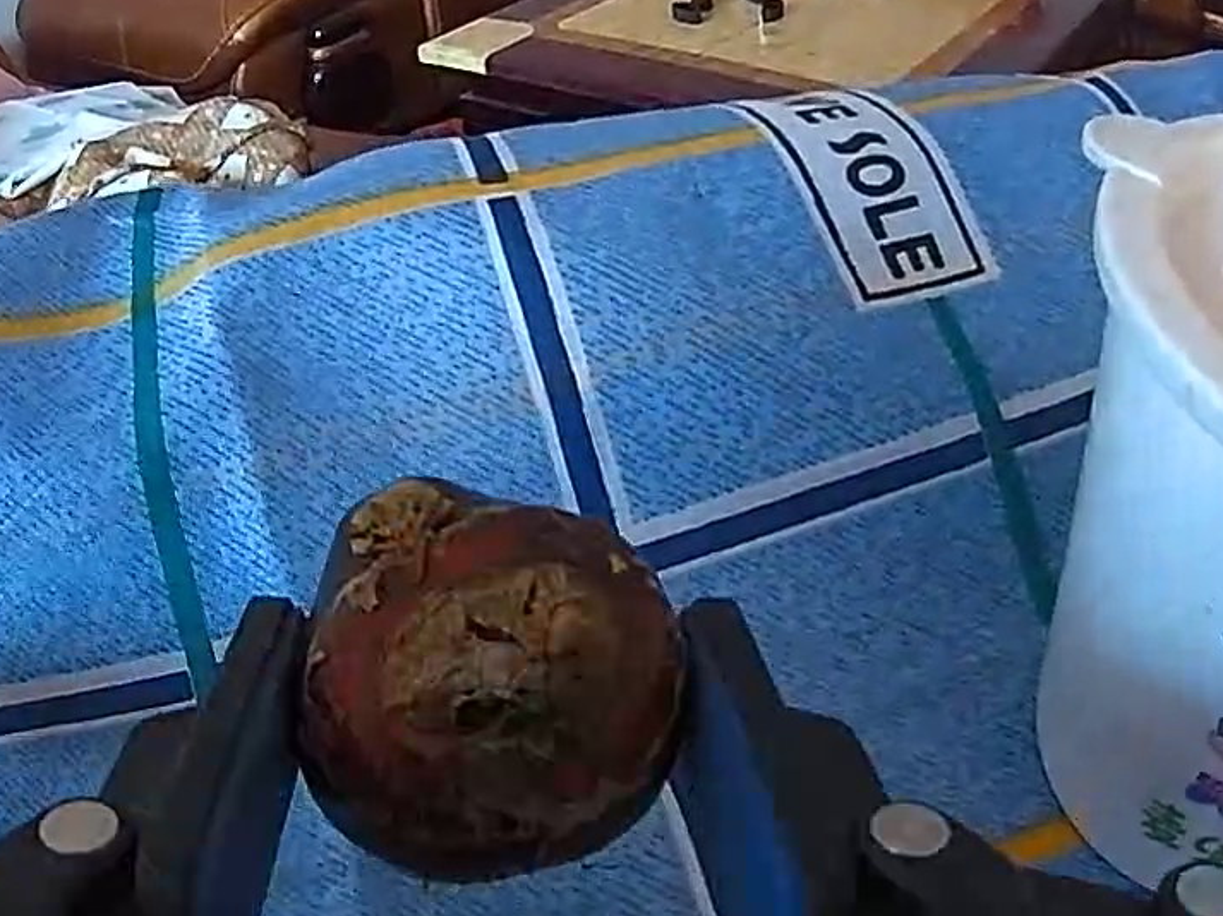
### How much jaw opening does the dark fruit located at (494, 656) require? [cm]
3.8

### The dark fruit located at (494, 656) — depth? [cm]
9.9

